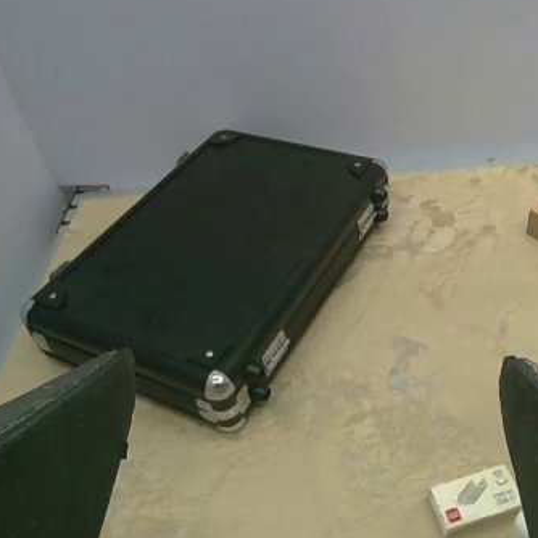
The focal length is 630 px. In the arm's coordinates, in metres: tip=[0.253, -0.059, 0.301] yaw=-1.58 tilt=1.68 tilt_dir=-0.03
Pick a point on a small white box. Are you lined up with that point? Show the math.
Small white box: pixel (487, 493)
Where the gripper would land if it went straight down: below the image
Error right in the image: about 0.074 m
Error up in the image: about 0.108 m
Image right, in the arm's axes = (cos(yaw), sin(yaw)) = (cos(-1.58), sin(-1.58)) = (-0.009, -1.000)
Image up, in the arm's axes = (-sin(yaw), cos(yaw)) = (1.000, -0.009)
Move = error right * image right + error up * image up = 0.074 * (-0.009, -1.000) + 0.108 * (1.000, -0.009) = (0.107, -0.075) m
New position = tip + move = (0.253, -0.059) + (0.107, -0.075) = (0.360, -0.134) m
Length of the move = sqrt(0.107^2 + (-0.075)^2) = 0.131 m
Lined up (within 0.02 m)? 0.131 >= 0.02, so no
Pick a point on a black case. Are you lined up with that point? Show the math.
Black case: pixel (206, 282)
Where the gripper would land if it went straight down: below the image
Error right in the image: about -0.125 m
Error up in the image: about 0.274 m
Image right, in the arm's axes = (cos(yaw), sin(yaw)) = (cos(-1.58), sin(-1.58)) = (-0.009, -1.000)
Image up, in the arm's axes = (-sin(yaw), cos(yaw)) = (1.000, -0.009)
Move = error right * image right + error up * image up = -0.125 * (-0.009, -1.000) + 0.274 * (1.000, -0.009) = (0.275, 0.123) m
New position = tip + move = (0.253, -0.059) + (0.275, 0.123) = (0.528, 0.064) m
Length of the move = sqrt(0.275^2 + 0.123^2) = 0.301 m
Lined up (within 0.02 m)? 0.301 >= 0.02, so no
